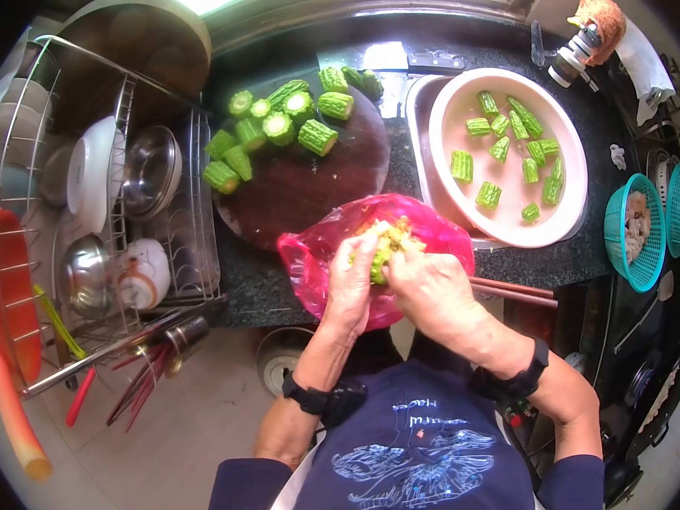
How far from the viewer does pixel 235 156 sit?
0.380 m

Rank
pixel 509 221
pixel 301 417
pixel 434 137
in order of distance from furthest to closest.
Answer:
pixel 509 221 > pixel 434 137 > pixel 301 417

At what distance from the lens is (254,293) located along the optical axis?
0.468 meters

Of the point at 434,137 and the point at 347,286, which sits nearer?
the point at 347,286

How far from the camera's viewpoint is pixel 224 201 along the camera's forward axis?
422 mm

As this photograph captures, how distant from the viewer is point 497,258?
40.4 cm

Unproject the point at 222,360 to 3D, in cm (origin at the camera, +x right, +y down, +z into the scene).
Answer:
(-42.6, 37.3, 82.0)

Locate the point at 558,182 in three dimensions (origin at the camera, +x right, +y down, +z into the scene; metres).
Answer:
(0.467, -0.166, 0.401)

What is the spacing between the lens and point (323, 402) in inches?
11.23

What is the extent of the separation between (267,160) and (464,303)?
0.359 metres

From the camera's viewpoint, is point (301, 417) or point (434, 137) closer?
point (301, 417)

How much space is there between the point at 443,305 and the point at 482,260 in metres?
0.225

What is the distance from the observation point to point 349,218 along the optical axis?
15.09 inches

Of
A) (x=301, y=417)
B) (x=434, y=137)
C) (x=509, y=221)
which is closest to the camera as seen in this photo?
(x=301, y=417)

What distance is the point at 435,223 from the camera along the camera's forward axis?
35.1 cm

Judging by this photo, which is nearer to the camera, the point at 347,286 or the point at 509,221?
the point at 347,286

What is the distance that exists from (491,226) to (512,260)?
73 millimetres

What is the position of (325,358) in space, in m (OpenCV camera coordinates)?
(-0.017, 0.119, 0.285)

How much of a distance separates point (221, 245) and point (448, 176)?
1.434ft

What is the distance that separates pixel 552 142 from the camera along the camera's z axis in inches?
15.34

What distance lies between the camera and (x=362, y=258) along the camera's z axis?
0.302 metres

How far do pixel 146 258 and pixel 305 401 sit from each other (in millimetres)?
370

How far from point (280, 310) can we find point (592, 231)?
2.211 feet
